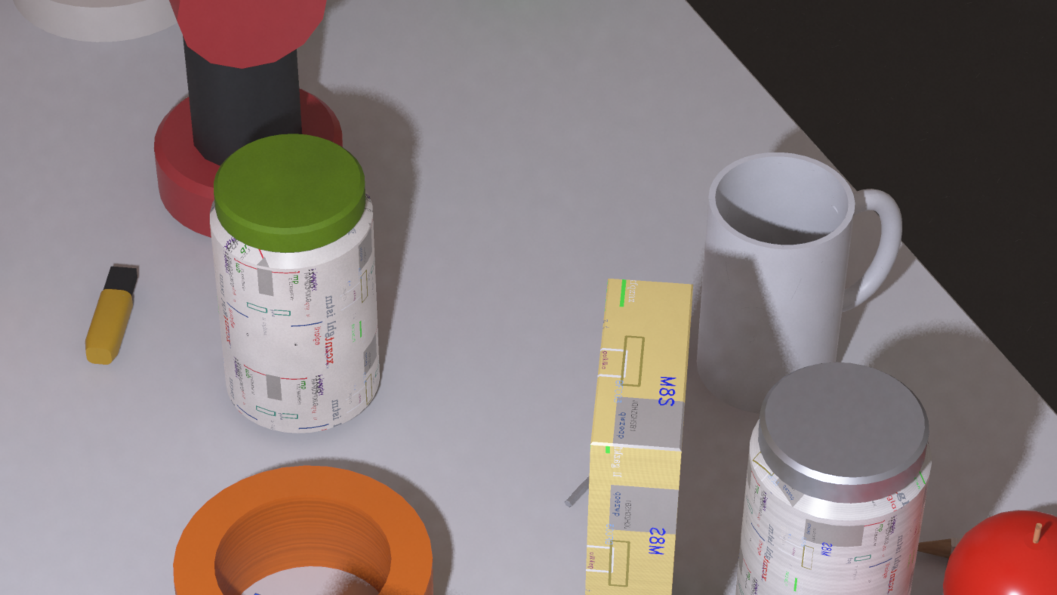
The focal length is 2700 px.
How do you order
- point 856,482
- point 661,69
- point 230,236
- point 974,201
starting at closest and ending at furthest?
point 856,482
point 230,236
point 661,69
point 974,201

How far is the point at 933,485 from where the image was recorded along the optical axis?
49.63 inches

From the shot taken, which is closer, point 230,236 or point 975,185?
point 230,236

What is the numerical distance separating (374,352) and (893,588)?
289 millimetres

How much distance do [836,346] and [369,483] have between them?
24.6 centimetres

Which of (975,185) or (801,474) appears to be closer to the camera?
(801,474)

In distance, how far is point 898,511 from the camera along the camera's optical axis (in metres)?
1.082

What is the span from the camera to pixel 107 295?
52.29 inches

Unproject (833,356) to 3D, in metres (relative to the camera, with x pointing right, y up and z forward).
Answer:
(0.146, -0.028, 1.292)

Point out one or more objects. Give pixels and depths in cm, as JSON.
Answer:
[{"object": "plug", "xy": [111, 315], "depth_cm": 131.8}, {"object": "mug", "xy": [781, 286], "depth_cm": 123.5}]

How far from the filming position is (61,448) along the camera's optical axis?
4.176 feet

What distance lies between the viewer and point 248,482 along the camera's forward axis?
1.194 m

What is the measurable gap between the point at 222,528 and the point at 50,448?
0.138m

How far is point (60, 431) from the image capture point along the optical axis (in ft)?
4.203

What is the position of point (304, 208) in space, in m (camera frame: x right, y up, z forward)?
(-0.099, 0.040, 1.199)

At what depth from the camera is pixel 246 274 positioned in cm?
120.9

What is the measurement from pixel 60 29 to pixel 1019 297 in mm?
1445

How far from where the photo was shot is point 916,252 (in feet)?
9.071
